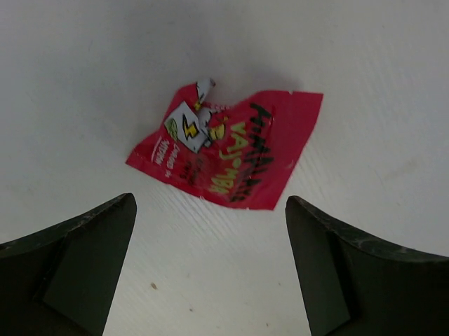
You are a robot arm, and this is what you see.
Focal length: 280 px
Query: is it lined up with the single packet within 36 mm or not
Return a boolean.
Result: True
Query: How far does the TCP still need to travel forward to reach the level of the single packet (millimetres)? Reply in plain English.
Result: The axial distance from the jaws to the single packet is 17 mm.
